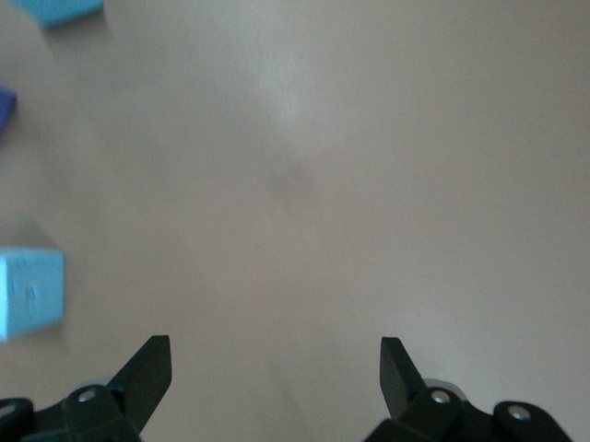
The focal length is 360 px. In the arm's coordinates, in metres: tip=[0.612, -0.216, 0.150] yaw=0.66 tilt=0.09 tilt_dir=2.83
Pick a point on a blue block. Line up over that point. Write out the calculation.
Blue block: at (31, 272)
Spot straight below the gripper: (296, 292)
Error right in the image ≈ -0.222 m
Error up in the image ≈ 0.025 m
Image right, in the arm's axes = (cos(yaw), sin(yaw)) = (cos(0.66), sin(0.66)) = (0.790, 0.613)
Image up, in the arm's axes = (-sin(yaw), cos(yaw)) = (-0.613, 0.790)
Move = error right · image right + error up · image up = -0.222 · (0.790, 0.613) + 0.025 · (-0.613, 0.790) = (-0.191, -0.116) m
New position = tip + move = (0.612, -0.216) + (-0.191, -0.116) = (0.421, -0.332) m
Distance to move = √((-0.191)² + (-0.116)²) = 0.223 m
Already lined up (within 0.02 m)? 0.223 ≥ 0.02, so no
